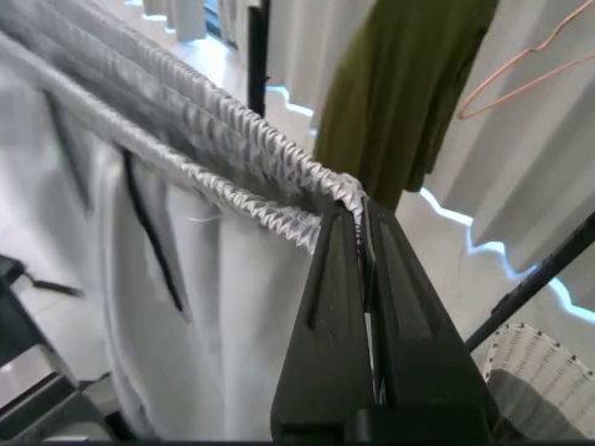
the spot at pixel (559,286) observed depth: 1.31 metres
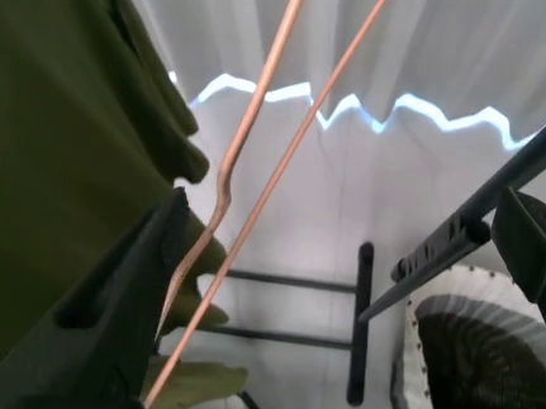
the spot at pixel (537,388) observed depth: 0.82 metres
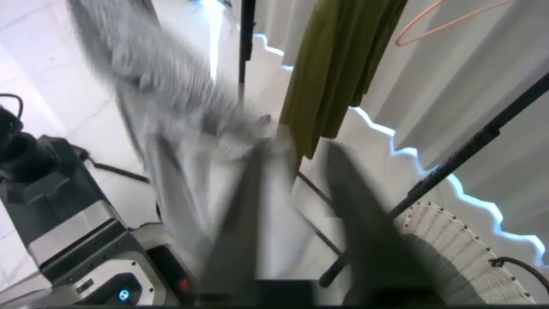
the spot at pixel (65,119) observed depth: 1.26 metres
